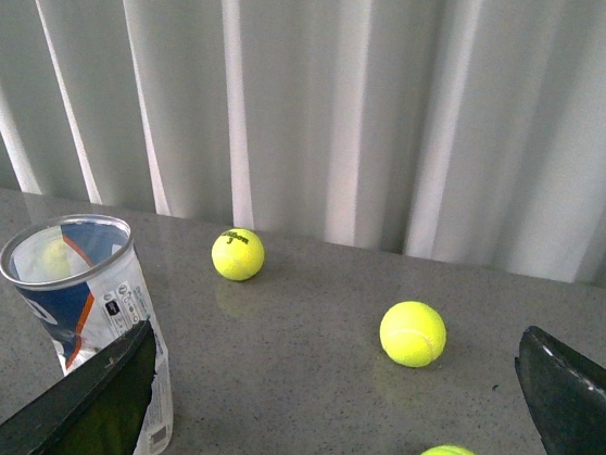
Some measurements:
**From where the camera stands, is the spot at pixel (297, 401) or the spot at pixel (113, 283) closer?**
spot at pixel (113, 283)

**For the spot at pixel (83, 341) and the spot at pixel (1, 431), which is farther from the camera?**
spot at pixel (83, 341)

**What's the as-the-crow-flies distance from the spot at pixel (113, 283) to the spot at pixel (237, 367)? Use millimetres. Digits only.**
233

